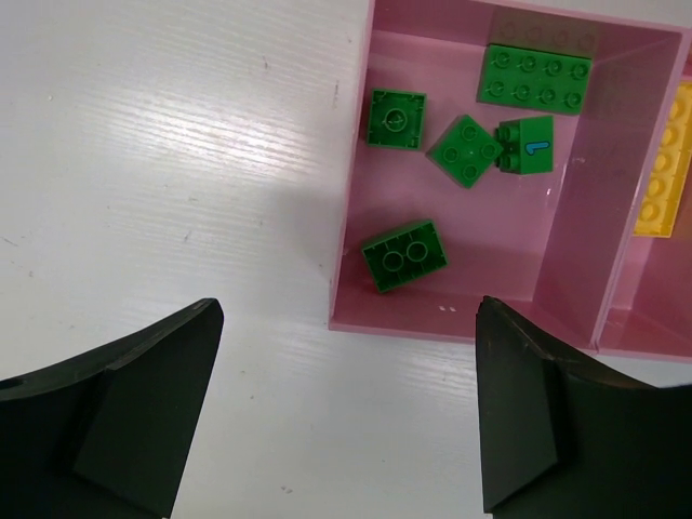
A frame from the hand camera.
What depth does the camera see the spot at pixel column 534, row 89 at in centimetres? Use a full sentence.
The scene depth at the spot at pixel column 534, row 89 is 25.2 cm.
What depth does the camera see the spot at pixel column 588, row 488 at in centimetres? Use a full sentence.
The scene depth at the spot at pixel column 588, row 488 is 6.7 cm.
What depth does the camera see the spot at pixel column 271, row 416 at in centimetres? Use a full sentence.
The scene depth at the spot at pixel column 271, row 416 is 31.6 cm.
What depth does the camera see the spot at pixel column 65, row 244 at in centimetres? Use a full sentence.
The scene depth at the spot at pixel column 65, row 244 is 27.8 cm.
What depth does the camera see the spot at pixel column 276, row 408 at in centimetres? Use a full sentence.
The scene depth at the spot at pixel column 276, row 408 is 31.4 cm.
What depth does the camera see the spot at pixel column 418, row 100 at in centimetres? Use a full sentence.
The scene depth at the spot at pixel column 418, row 100 is 24.4 cm.
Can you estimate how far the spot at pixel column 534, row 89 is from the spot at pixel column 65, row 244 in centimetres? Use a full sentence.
Measured in 3D, the distance from the spot at pixel column 65, row 244 to the spot at pixel column 534, row 89 is 31.3 cm.
